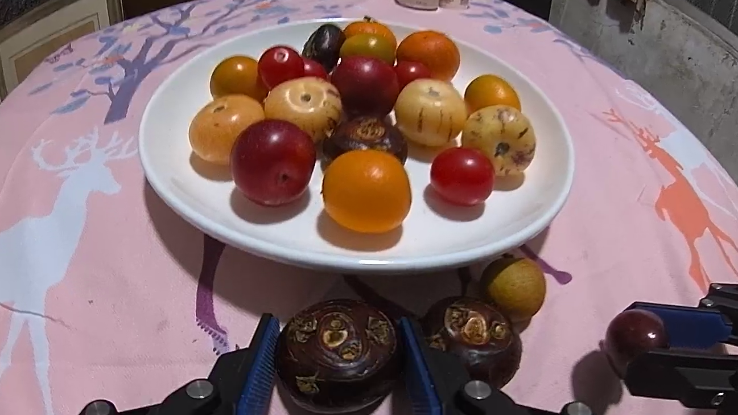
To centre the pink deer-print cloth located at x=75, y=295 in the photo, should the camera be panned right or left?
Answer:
left
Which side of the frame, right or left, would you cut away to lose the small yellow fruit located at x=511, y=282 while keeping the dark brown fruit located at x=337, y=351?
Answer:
right
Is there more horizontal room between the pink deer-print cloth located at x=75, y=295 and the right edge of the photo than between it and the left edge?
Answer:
yes
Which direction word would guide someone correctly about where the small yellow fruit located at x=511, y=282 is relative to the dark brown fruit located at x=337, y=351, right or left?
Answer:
right
